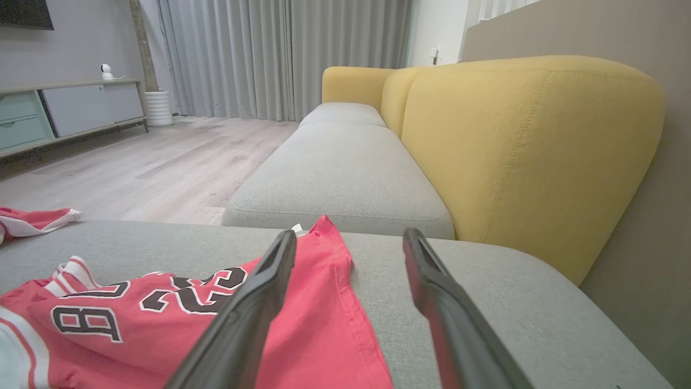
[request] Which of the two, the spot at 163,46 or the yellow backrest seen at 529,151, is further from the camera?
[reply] the spot at 163,46
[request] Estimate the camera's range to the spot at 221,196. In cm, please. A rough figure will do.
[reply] 140 cm
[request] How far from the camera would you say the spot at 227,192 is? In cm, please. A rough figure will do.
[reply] 146 cm
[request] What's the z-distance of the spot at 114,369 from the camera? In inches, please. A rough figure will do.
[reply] 8 in
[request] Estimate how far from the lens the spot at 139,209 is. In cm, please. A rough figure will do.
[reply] 124 cm
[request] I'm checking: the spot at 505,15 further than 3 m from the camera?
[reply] no
